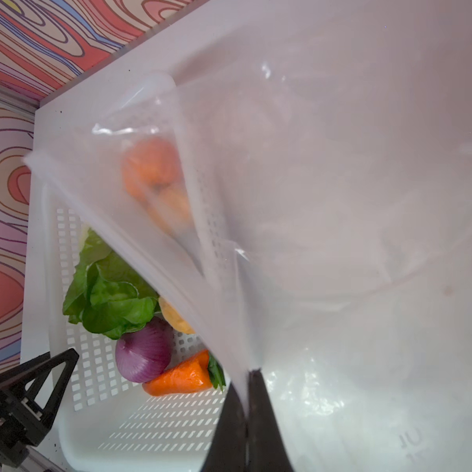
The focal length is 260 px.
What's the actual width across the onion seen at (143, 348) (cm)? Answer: 7.2 cm
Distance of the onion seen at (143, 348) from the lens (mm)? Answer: 306 mm
